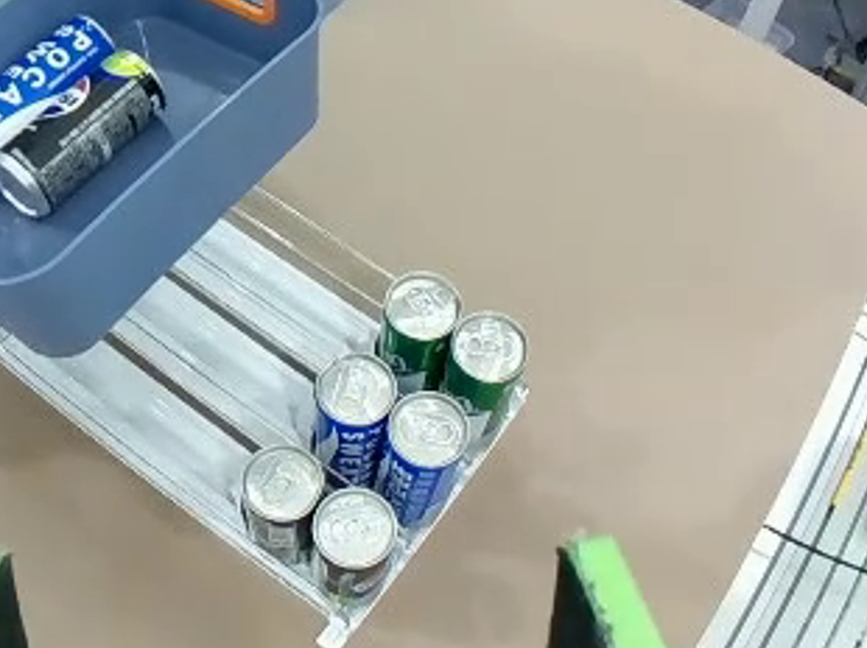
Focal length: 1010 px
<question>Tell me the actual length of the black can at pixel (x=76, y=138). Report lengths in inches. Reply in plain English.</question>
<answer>Roughly 5.0 inches.</answer>
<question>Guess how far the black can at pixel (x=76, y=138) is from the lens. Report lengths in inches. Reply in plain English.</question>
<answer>Looks like 25.1 inches.</answer>
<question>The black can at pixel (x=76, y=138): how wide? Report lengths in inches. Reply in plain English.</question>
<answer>Something like 1.9 inches.</answer>
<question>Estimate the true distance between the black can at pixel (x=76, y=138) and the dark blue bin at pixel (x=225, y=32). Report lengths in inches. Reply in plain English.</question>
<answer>They're about 6.2 inches apart.</answer>
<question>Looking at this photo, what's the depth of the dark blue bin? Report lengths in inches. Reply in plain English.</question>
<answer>The depth is 28.8 inches.</answer>
